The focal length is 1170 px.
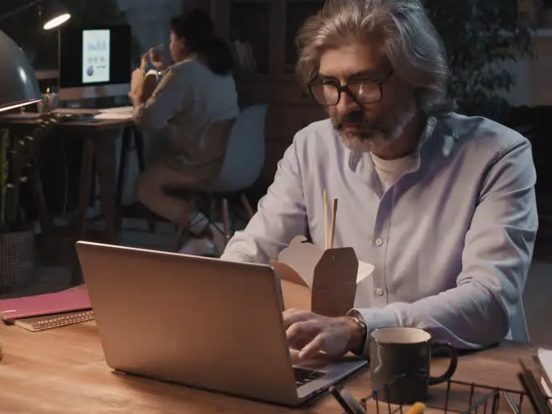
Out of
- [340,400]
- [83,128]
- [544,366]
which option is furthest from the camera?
[83,128]

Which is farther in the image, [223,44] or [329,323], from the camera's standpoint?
[223,44]

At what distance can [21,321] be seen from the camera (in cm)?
206

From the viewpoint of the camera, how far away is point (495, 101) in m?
6.45

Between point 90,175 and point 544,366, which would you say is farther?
point 90,175

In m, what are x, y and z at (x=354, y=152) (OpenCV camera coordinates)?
(0.15, -0.11, 2.31)

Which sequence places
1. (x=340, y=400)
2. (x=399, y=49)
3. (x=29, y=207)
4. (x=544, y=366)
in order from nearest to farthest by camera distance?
(x=340, y=400) → (x=544, y=366) → (x=399, y=49) → (x=29, y=207)

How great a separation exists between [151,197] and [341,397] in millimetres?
4383

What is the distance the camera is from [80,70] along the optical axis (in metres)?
5.88

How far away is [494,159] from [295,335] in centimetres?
59

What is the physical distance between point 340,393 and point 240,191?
4355 millimetres

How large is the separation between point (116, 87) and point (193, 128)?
730 millimetres

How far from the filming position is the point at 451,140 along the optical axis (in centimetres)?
223

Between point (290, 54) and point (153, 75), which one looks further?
point (290, 54)

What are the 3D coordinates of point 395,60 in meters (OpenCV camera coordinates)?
(0.22, -0.27, 2.15)

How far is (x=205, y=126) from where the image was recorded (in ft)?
18.4

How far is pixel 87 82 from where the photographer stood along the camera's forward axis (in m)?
5.94

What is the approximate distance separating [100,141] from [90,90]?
67cm

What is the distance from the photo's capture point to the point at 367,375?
1800mm

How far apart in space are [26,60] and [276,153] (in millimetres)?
5718

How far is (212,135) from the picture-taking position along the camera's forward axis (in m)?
5.62

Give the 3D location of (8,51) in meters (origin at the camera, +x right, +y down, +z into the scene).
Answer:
(-0.41, -0.24, 1.75)

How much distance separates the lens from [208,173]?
18.5 feet
